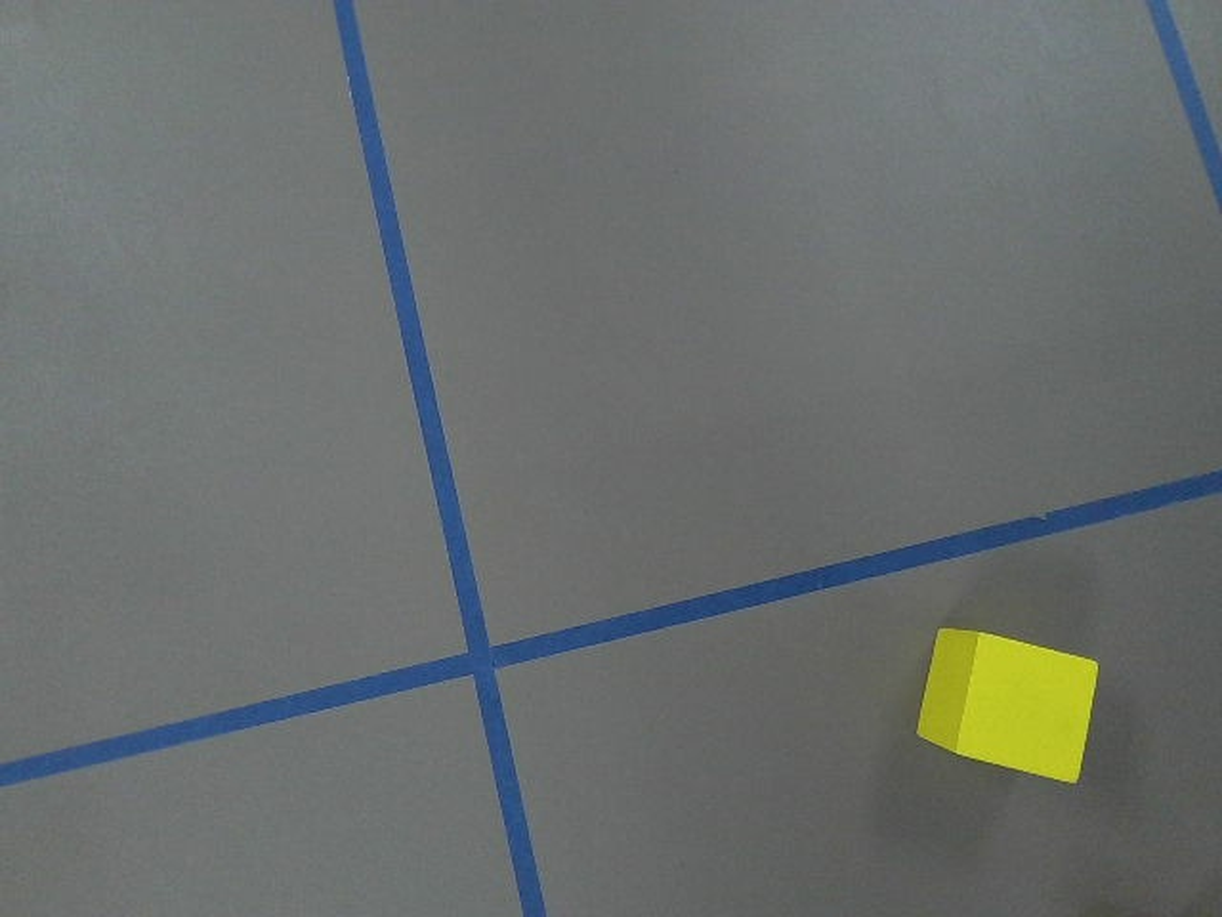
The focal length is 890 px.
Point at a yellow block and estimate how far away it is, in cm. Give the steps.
Position in the image: (1007, 702)
Edge pixels: (993, 763), (1023, 643)
Apparent span = sqrt((1023 - 993)^2 + (763 - 643)^2) = 124 px
Physical span: about 4.9 cm
Depth = focal length * physical span / apparent span = 890 * 4.9 / 124 = 35.2 cm
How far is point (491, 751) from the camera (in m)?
0.405
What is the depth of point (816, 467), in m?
0.418
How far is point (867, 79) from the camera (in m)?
0.441
